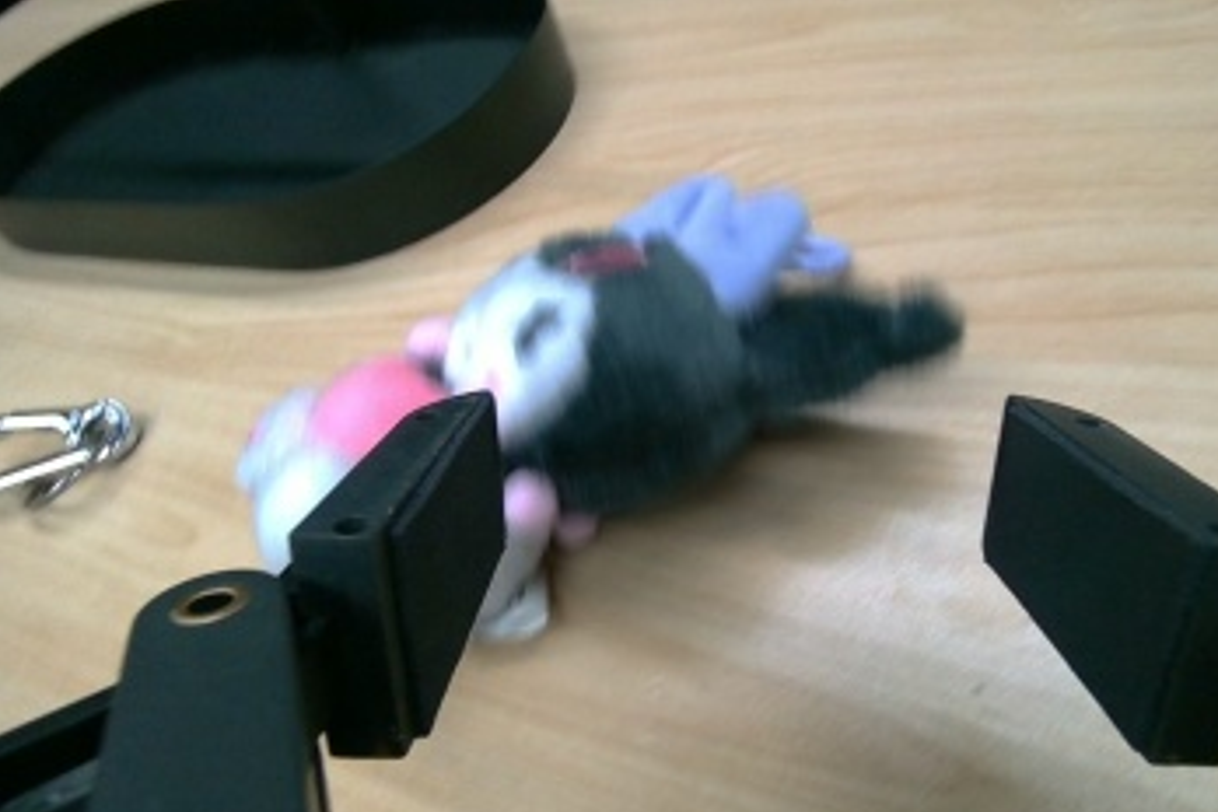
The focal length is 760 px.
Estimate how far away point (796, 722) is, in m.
0.13
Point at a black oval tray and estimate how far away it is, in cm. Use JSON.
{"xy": [264, 131], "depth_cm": 32.1}
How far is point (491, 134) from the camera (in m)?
0.24
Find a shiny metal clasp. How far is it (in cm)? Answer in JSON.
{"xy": [96, 425], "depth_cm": 22.0}
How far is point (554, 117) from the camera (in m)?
0.27
